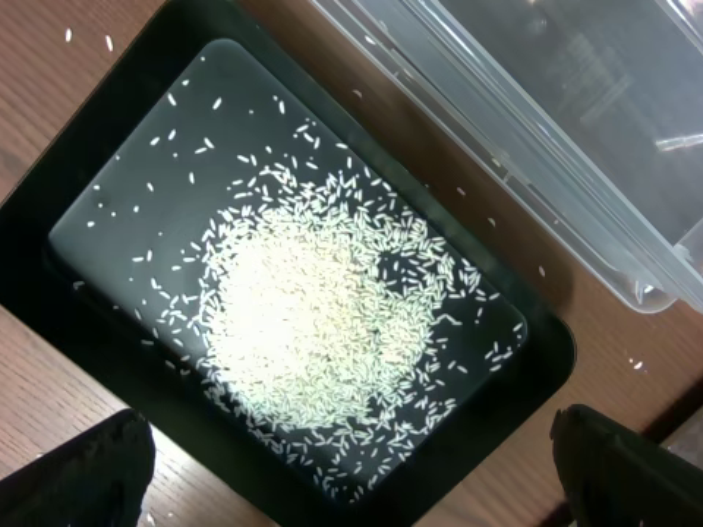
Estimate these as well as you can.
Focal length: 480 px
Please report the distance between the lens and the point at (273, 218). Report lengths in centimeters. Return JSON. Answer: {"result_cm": 27}
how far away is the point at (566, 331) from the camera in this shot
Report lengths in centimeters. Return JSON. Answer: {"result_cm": 25}
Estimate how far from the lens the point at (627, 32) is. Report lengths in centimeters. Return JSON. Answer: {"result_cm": 25}
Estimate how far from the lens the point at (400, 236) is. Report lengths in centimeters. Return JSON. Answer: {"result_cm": 27}
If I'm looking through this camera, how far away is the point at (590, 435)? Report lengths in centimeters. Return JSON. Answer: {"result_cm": 8}
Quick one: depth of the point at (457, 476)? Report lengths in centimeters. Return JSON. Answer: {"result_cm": 27}
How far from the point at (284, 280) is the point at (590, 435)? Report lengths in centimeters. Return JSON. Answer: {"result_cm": 21}
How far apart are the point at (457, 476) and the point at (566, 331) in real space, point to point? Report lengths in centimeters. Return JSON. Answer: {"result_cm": 10}
